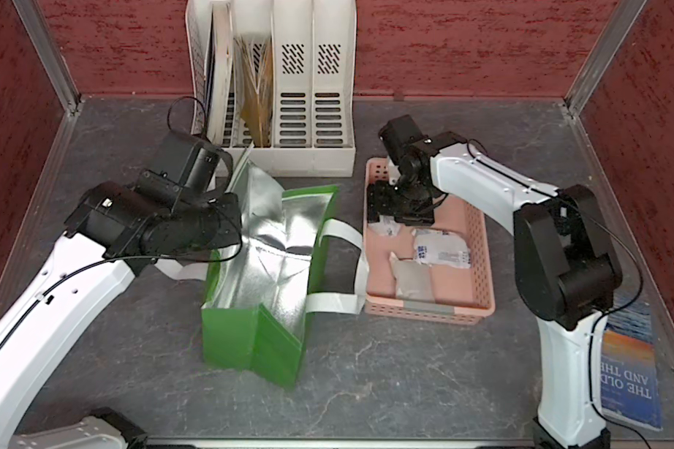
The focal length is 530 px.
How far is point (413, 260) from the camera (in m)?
0.945
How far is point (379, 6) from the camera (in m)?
1.078
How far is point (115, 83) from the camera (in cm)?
124.2
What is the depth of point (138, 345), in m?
0.872
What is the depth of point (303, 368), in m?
0.845
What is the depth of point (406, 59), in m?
1.184
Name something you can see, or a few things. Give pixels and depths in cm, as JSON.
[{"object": "white folder in organizer", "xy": [221, 81], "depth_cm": 100.0}]
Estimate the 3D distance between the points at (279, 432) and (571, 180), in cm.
76.1
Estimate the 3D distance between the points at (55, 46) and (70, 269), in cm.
82.0
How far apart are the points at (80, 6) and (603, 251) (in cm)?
101.1
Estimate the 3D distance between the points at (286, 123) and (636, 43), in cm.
73.4
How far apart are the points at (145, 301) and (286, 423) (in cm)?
31.5
